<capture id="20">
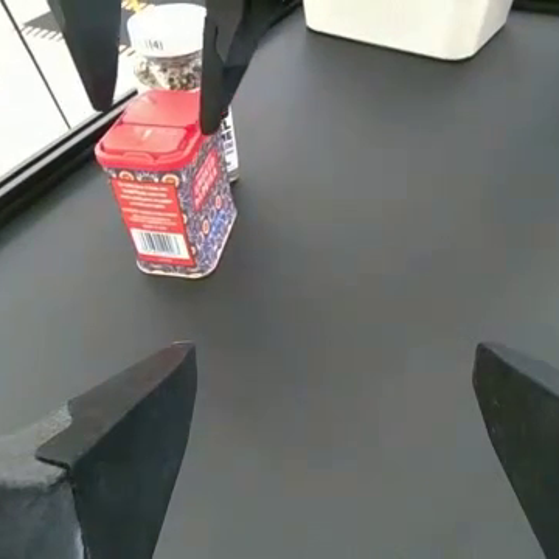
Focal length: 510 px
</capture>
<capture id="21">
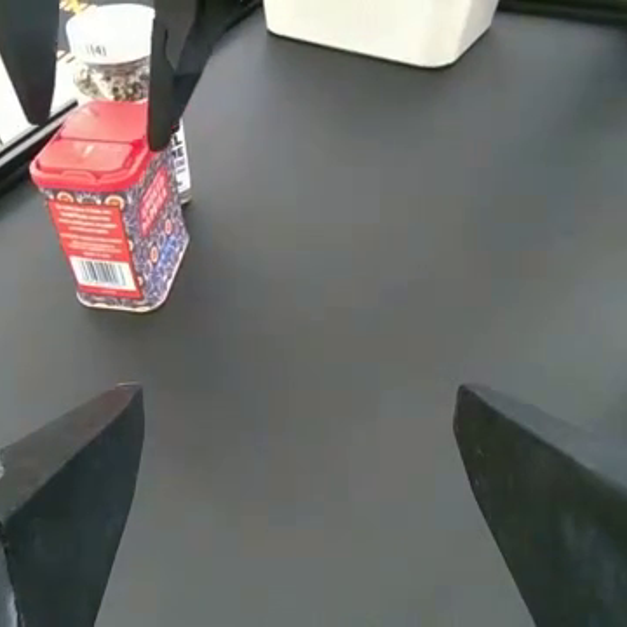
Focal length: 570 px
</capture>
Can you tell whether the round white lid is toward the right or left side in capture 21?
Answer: Left
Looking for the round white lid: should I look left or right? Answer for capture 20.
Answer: Left
